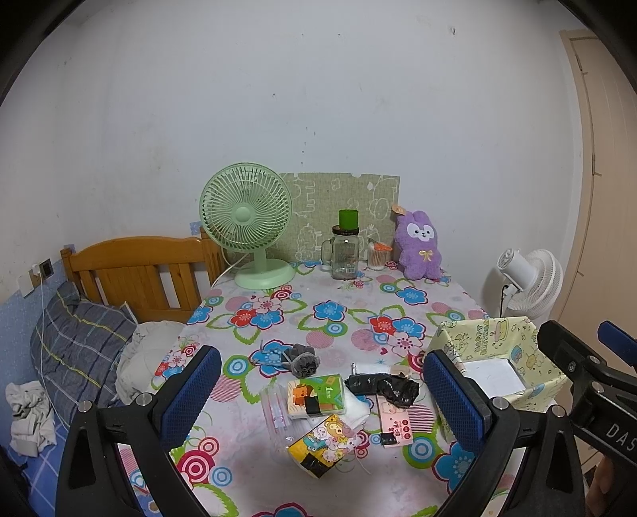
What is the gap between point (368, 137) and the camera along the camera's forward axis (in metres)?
0.633

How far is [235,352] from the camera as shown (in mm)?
411

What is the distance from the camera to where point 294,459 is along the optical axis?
0.216 m

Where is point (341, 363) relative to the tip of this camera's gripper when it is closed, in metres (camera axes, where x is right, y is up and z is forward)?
(0.034, -0.109, 0.261)

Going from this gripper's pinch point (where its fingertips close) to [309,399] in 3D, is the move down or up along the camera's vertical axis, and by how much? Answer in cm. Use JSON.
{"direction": "down", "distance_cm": 11.8}

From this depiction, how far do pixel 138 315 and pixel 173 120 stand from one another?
780mm

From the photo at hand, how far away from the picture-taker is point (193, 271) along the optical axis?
77.9 cm

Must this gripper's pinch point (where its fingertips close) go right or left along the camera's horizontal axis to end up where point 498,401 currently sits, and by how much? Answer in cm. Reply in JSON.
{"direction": "right", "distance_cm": 6.4}

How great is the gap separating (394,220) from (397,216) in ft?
0.067

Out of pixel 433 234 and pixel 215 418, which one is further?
pixel 433 234

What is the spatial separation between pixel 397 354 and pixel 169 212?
2.598 ft

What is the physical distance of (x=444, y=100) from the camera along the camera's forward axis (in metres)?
0.561

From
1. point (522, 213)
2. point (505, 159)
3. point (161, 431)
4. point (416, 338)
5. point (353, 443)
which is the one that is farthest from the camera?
point (522, 213)

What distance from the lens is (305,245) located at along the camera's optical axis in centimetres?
77.6

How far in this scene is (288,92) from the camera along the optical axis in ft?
1.841

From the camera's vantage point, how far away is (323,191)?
2.317ft

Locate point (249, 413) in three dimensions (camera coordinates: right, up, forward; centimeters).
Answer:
(-10.1, -19.1, 29.7)

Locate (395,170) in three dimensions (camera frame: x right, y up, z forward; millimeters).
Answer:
(229, 332, 678)

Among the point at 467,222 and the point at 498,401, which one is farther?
the point at 467,222

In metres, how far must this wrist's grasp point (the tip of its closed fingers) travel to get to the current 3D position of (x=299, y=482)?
0.216

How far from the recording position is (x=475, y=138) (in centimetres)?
61.4

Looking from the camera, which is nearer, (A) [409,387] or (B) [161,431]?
(B) [161,431]

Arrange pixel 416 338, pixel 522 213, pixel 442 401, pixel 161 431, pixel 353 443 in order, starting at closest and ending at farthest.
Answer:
pixel 161 431 < pixel 442 401 < pixel 353 443 < pixel 416 338 < pixel 522 213

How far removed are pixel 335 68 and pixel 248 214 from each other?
523mm

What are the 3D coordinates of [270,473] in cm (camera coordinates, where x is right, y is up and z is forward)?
(-5.9, -23.0, 21.6)

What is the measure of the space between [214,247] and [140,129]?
0.532m

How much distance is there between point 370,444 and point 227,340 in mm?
321
